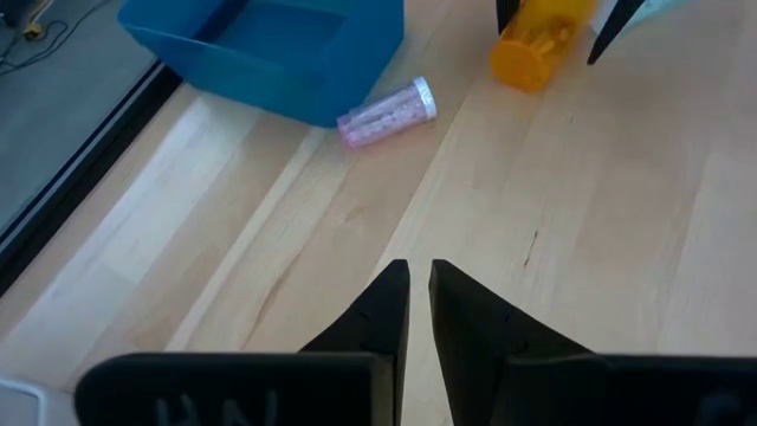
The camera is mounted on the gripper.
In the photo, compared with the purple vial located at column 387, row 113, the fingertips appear lower.
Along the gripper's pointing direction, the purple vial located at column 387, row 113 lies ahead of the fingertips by 16cm.
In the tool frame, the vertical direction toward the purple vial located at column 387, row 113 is up.
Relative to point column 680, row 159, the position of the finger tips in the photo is lower.
